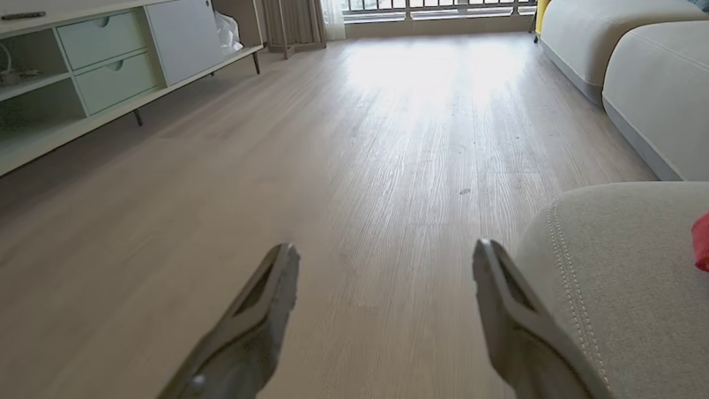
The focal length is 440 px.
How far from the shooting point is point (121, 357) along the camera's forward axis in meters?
0.792

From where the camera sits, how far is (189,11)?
1.900m

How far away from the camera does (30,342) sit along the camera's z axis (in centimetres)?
84.8

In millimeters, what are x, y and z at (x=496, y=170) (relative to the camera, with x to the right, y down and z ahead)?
(408, -81, 1235)

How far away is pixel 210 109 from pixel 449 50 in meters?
1.492

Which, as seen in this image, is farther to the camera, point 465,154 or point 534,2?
point 534,2

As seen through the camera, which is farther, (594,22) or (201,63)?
(201,63)

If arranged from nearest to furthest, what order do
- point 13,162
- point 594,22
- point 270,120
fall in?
point 13,162
point 594,22
point 270,120

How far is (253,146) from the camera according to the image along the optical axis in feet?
5.264

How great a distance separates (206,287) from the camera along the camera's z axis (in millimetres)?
931

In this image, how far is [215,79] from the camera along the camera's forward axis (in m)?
2.593

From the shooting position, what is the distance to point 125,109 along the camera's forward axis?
1615mm

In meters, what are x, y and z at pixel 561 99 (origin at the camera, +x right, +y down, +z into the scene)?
(0.836, -0.403, 1.704)

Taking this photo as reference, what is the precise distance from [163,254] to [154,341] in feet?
0.920

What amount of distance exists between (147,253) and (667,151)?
1.256 m

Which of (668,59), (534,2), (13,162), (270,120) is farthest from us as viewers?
(534,2)

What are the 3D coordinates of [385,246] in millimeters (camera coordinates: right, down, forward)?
(72, 107, 983)

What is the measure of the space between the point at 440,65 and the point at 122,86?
155.8cm

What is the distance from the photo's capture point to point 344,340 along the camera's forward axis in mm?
764

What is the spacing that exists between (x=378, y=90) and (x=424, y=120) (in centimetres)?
51.1

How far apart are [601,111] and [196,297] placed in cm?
148.3

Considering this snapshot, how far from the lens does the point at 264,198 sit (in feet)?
4.086

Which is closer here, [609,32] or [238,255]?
[238,255]
